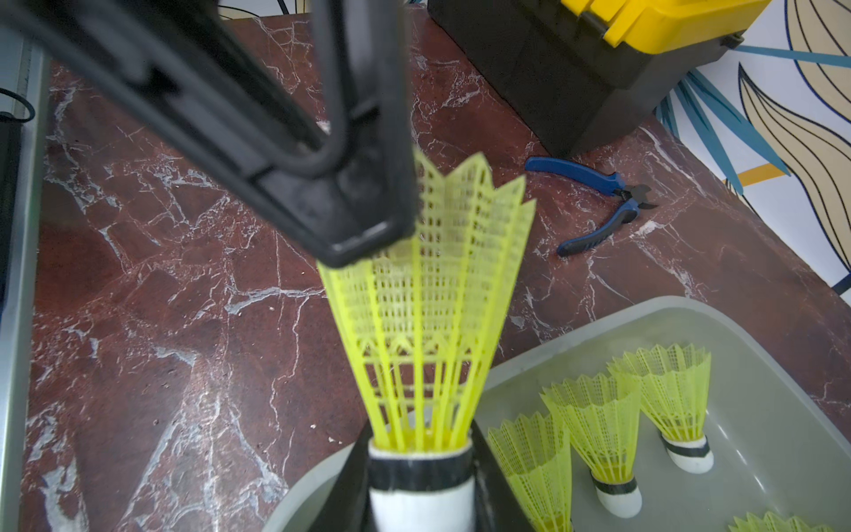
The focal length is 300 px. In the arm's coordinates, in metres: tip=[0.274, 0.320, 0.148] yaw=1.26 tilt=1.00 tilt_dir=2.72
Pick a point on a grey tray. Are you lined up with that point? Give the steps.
Grey tray: pixel (769, 440)
Where the gripper would land if lowered vertically: (420, 433)
Gap right in the image ≈ 0.276 m
Gap up in the image ≈ 0.005 m (as if seen from straight overhead; perspective puts the point's pixel below the landing spot)
Image right, in the arm's axes = (cos(yaw), sin(yaw)) = (cos(1.26), sin(1.26)) = (0.306, 0.952)
Image up, in the arm's axes = (-sin(yaw), cos(yaw)) = (-0.952, 0.306)
Move = gap right × image right + gap up × image up = 0.276 × (0.306, 0.952) + 0.005 × (-0.952, 0.306) = (0.080, 0.264) m
Goal = tip + move = (0.274, 0.320) + (0.080, 0.264) = (0.354, 0.584) m
Length of the move = √(0.080² + 0.264²) = 0.276 m
Lined up (within 0.02 m)? 0.276 ≥ 0.02, so no
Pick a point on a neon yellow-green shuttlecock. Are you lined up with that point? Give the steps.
Neon yellow-green shuttlecock: pixel (542, 486)
Where the gripper would land if lowered vertically: (420, 433)
Gap right in the image ≈ 0.084 m
Gap up in the image ≈ -0.020 m
Image right, in the arm's axes = (cos(yaw), sin(yaw)) = (cos(1.26), sin(1.26)) = (0.306, 0.952)
Image up, in the arm's axes = (-sin(yaw), cos(yaw)) = (-0.952, 0.306)
Move = gap right × image right + gap up × image up = 0.084 × (0.306, 0.952) + (-0.020) × (-0.952, 0.306) = (0.045, 0.074) m
Goal = tip + move = (0.274, 0.320) + (0.045, 0.074) = (0.319, 0.394) m
Length of the move = √(0.045² + 0.074²) = 0.087 m
Lined up (within 0.02 m)? 0.087 ≥ 0.02, so no
